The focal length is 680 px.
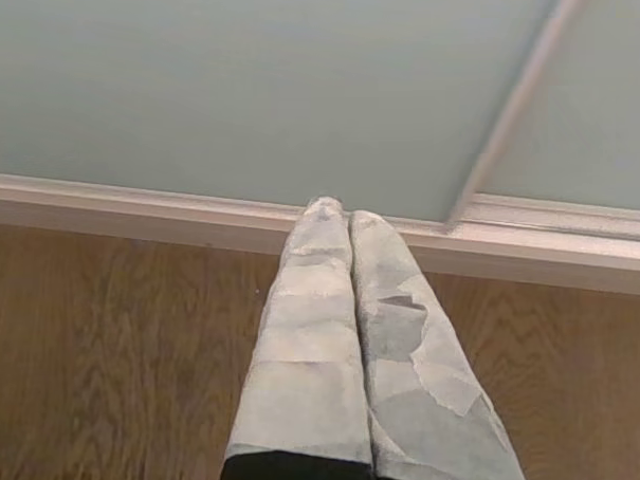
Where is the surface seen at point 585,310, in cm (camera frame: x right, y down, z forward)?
(31.8, 8.5, 83.1)

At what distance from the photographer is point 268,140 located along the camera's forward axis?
0.644m

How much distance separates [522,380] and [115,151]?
1.688ft

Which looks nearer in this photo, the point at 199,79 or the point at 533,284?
the point at 199,79

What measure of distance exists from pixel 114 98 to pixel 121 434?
1.158ft

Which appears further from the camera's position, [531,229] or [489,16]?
[531,229]

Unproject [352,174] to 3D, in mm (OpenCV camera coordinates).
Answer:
(32, -65, 687)

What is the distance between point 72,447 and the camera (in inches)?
27.46

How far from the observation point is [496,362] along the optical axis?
78.9cm

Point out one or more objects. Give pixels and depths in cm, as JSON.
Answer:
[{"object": "wooden floor", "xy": [22, 390], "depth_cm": 71.8}]

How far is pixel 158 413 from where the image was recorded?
2.373 feet

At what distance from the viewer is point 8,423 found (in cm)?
70.1

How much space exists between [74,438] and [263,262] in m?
0.290

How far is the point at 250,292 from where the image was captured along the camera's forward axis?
2.615 ft

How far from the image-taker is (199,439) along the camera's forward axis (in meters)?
0.717

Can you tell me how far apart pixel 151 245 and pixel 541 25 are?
19.84 inches

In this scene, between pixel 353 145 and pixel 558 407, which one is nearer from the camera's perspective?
pixel 353 145

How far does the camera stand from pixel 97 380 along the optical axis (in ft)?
2.404
